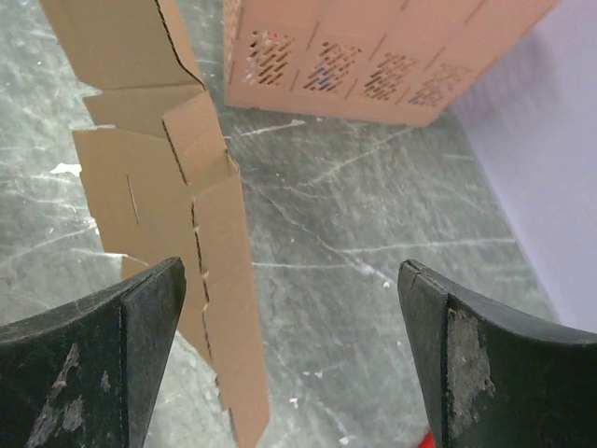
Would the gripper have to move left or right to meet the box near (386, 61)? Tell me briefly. Right!
